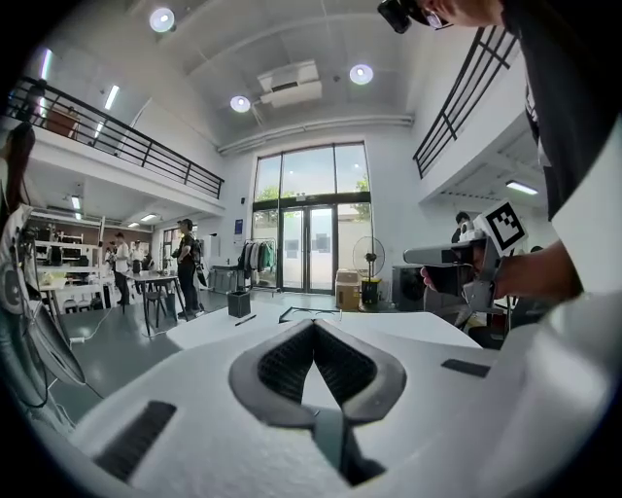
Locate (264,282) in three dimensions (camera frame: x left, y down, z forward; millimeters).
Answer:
(1429, 1056, 4334)

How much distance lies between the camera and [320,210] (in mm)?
4069

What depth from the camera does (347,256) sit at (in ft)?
12.722

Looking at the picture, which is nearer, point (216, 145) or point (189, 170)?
point (189, 170)

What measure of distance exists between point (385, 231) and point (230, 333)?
12.129 feet

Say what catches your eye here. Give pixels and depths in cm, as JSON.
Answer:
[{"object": "box", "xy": [309, 314], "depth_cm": 60.6}]

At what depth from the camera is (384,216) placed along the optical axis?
134.79 inches

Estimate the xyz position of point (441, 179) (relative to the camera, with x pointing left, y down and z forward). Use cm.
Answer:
(-249.5, -132.0, 210.3)

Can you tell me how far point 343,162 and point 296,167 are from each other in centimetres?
144.2

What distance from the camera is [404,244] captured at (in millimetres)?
3285

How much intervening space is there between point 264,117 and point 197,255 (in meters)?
4.786

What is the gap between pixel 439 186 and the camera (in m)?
2.216

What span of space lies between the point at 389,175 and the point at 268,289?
183.69 inches

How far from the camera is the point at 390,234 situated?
3.373m

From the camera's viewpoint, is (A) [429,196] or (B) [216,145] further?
(B) [216,145]

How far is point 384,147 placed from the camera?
345.3cm

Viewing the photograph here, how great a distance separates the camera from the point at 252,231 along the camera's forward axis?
4.352 meters
